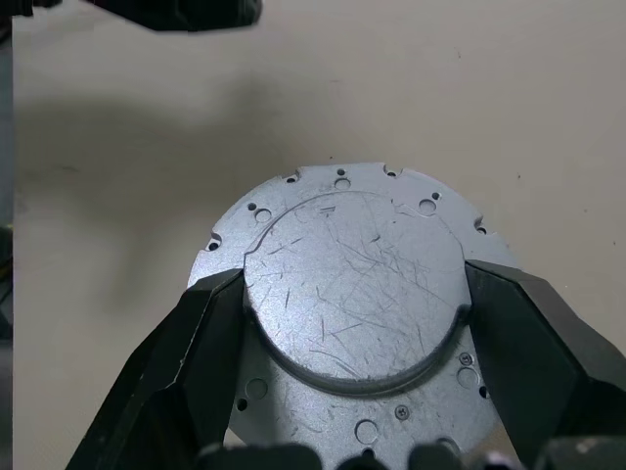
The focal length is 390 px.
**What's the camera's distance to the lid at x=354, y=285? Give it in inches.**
Somewhere near 3.7 in.

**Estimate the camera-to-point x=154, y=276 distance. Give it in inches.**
5.4 in or so.

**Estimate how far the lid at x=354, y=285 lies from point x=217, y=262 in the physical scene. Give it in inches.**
Roughly 1.4 in.

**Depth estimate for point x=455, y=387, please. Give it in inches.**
Somewhere near 3.3 in.

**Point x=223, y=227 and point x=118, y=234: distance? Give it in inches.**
I get 2.4 in.

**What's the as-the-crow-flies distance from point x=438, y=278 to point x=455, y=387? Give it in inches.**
Best guess: 1.0 in.

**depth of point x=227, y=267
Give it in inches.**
Roughly 4.0 in from the viewpoint.

